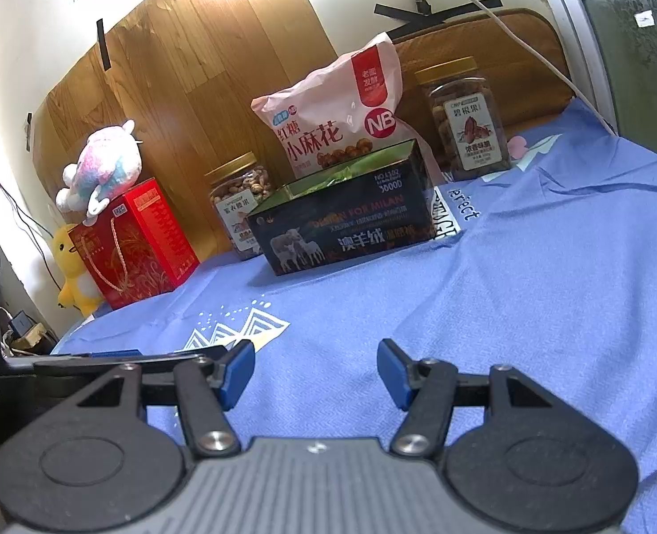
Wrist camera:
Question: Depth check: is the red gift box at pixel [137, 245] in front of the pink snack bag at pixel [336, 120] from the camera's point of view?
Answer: No

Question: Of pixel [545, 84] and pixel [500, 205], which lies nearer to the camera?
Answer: Pixel [500, 205]

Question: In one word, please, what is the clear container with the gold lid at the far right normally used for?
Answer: Storage

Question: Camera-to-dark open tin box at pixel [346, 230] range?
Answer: Roughly 348 millimeters

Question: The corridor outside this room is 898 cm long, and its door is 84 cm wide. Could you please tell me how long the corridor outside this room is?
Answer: The corridor is 898 cm long.

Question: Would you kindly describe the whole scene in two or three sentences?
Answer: Several packaged goods, including two clear jars, a pink bag, a dark open box and a red gift bag, sit along the far side of a blue cloth, with two soft toys at the left. Behind them is a wood-patterned surface, and a black and grey gripper with blue tips fills the foreground.

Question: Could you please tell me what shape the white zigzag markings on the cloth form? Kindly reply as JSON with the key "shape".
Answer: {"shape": "triangles"}

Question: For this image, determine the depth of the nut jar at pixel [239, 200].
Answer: Roughly 488 millimeters

